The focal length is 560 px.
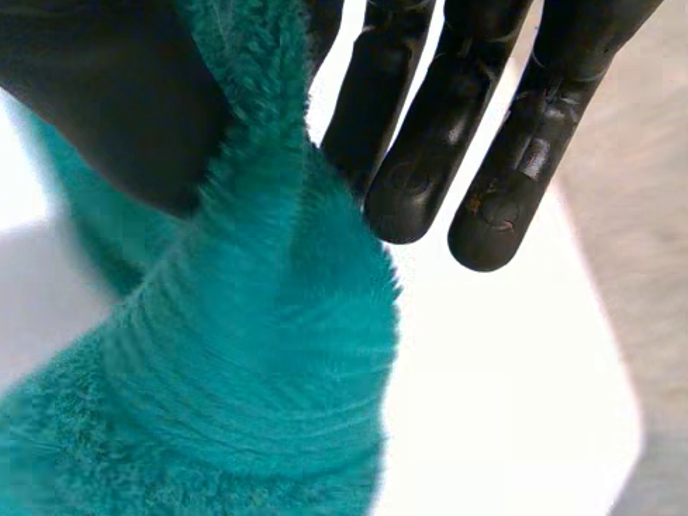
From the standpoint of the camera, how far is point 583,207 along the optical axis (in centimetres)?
69.8

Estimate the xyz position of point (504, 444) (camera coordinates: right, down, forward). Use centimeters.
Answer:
(13.6, 16.0, 47.8)

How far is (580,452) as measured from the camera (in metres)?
0.578

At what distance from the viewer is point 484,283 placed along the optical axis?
523mm

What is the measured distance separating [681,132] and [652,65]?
8.0 centimetres

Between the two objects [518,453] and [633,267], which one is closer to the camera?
[518,453]

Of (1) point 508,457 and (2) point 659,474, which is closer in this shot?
(1) point 508,457

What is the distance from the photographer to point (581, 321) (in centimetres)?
65.8

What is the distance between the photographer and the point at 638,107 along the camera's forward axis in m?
0.631

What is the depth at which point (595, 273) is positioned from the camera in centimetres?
71.0

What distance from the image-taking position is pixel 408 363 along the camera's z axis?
41.7cm

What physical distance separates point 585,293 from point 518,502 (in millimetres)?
307

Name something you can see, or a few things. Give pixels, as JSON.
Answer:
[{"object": "towel", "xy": [255, 400]}]

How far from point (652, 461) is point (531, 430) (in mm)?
325

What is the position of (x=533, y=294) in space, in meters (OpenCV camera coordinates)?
(0.198, 0.038, 0.588)

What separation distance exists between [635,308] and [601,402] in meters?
0.131

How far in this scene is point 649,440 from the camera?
2.371ft
